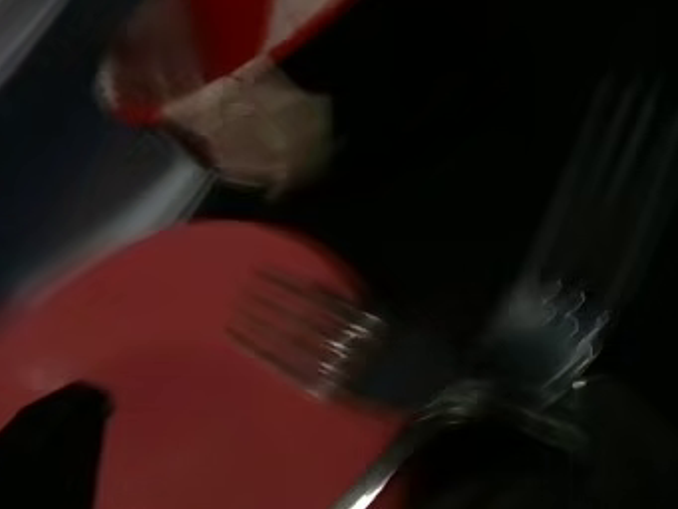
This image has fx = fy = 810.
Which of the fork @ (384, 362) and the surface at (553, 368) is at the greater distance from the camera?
The fork @ (384, 362)
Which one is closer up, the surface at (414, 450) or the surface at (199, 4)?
The surface at (414, 450)
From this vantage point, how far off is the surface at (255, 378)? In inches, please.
8.9 inches
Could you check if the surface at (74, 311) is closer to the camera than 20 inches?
Yes
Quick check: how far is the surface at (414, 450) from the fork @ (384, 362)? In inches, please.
1.1 inches
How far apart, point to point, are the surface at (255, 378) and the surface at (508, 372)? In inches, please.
3.0 inches
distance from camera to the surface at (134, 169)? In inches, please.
12.4 inches
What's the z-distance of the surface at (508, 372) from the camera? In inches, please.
7.0 inches
